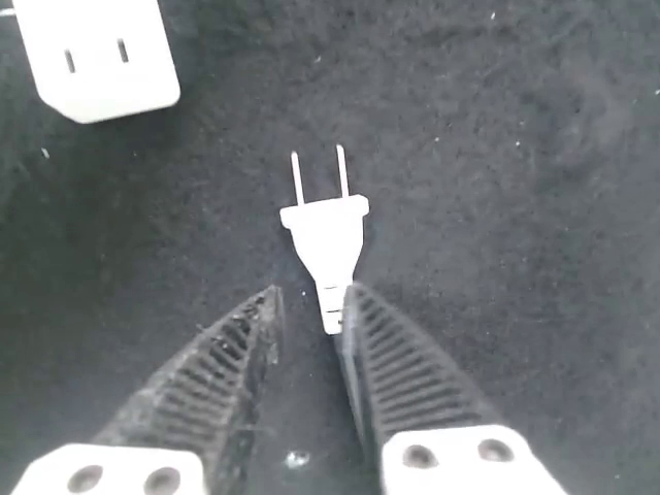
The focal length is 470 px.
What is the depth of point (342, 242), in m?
0.133
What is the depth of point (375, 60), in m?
0.135
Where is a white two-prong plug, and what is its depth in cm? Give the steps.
Pixel: (325, 232)
Edges: (290, 231), (362, 245)
Apparent size = √((362 - 290)² + (245 - 231)²) = 73 px
Physical size ≈ 2.1 cm
Distance from the camera = focal length · physical size / apparent size = 470 · 2.1 / 73 = 13.5 cm
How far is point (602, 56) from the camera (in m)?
0.142
